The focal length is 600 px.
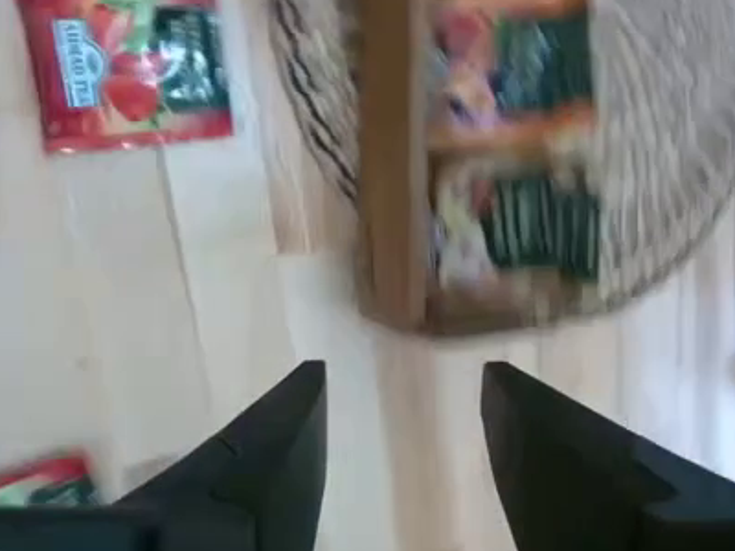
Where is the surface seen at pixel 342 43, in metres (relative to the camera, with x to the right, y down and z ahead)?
(-0.012, -0.108, 0.276)

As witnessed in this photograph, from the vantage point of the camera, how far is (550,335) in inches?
14.54

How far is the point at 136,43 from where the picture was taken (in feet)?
0.77

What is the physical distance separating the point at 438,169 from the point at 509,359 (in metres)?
0.15

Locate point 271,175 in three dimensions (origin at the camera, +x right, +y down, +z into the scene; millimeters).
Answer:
(-45, -46, 274)

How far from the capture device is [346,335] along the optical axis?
0.30 m

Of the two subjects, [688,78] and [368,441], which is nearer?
[368,441]

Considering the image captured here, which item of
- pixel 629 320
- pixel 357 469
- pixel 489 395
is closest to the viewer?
pixel 489 395

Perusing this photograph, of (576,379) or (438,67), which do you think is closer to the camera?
(438,67)

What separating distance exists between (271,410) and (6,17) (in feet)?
0.70

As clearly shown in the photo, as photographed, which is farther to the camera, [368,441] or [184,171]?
[368,441]

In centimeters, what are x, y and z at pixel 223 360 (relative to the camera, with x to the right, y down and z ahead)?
(-6.7, 4.0, 27.4)

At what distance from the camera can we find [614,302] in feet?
1.27

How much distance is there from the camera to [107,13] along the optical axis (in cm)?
22.9

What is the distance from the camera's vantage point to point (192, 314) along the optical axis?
0.868 ft

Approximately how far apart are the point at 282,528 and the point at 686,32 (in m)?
0.42

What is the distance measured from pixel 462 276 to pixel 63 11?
0.623ft

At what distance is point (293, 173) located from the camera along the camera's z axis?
0.913 ft

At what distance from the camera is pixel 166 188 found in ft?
0.83

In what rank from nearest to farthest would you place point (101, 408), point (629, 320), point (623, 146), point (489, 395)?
point (489, 395)
point (101, 408)
point (623, 146)
point (629, 320)

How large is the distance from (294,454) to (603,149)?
34.1cm

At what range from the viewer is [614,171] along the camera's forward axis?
14.59 inches

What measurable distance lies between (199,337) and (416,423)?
0.13m
